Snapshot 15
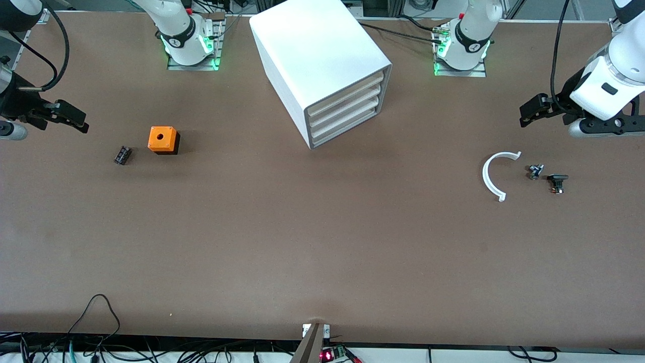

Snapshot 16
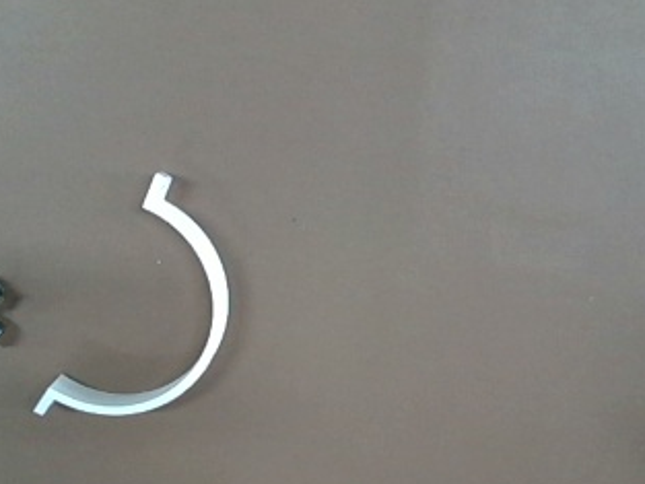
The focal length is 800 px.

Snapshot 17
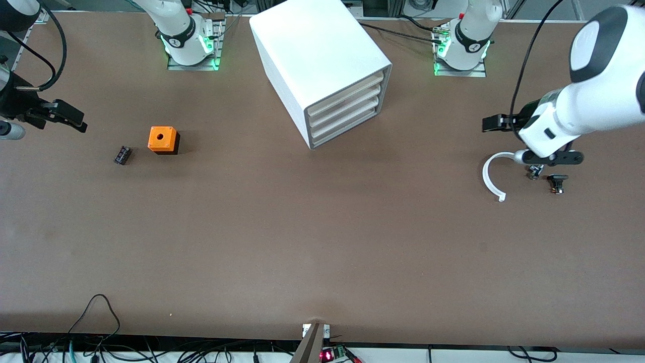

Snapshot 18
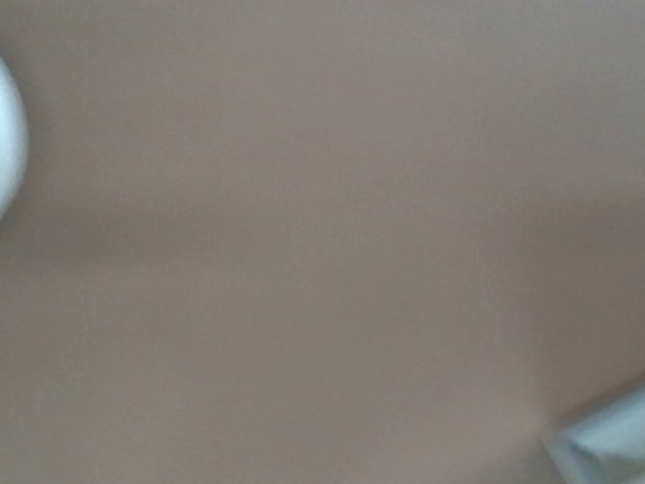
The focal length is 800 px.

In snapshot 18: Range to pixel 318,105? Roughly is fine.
46 centimeters
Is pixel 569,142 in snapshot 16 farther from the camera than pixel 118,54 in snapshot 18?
yes
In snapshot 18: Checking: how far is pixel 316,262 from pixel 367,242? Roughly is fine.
3 centimeters
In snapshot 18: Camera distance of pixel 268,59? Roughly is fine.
45 centimeters
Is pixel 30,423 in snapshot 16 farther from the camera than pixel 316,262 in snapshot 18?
yes
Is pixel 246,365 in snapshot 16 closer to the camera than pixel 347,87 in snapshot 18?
no
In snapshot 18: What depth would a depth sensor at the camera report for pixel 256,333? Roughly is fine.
52 centimeters
